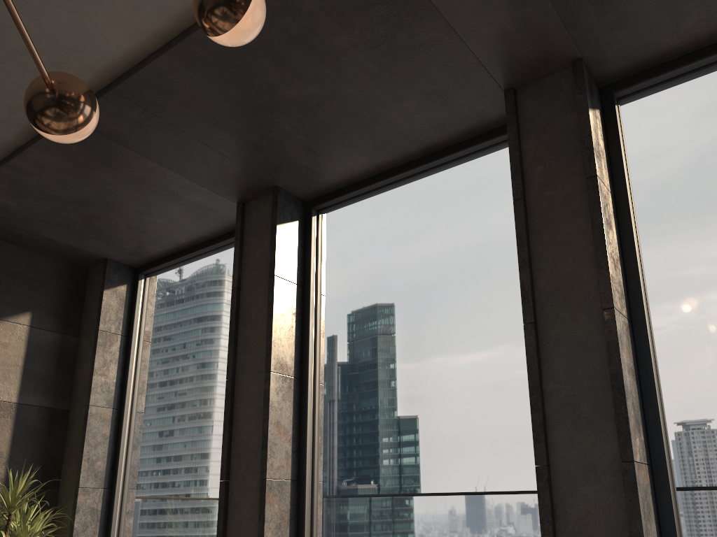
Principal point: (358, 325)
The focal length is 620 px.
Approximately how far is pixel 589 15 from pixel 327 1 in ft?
3.58

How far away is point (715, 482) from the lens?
2.37 metres

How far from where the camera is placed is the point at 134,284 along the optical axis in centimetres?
516

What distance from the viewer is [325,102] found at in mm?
3119

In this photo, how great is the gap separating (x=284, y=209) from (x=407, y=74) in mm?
1304

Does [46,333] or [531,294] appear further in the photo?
[46,333]

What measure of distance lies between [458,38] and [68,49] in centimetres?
177

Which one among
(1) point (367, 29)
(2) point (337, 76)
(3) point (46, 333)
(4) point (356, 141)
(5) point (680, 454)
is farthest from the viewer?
(3) point (46, 333)

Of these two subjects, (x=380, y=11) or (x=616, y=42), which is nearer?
(x=380, y=11)

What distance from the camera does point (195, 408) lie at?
4364 mm

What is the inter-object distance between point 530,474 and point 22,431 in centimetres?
370

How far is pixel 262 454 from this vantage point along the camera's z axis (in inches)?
136

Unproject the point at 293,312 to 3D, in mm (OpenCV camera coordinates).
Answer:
(-400, -80, 3816)

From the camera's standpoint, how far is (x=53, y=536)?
4.17m

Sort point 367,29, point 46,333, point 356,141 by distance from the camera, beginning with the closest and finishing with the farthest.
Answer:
1. point 367,29
2. point 356,141
3. point 46,333

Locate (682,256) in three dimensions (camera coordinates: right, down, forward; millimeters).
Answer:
(1380, -294, 2634)

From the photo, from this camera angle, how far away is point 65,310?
16.4 feet

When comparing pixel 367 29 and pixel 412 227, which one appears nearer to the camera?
pixel 367 29

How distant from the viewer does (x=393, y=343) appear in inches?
136

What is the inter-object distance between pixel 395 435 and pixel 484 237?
1.15 m

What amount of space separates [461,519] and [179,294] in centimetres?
288

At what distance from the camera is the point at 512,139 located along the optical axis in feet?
9.63

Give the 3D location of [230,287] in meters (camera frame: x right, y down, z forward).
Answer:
(-0.92, -0.27, 4.44)
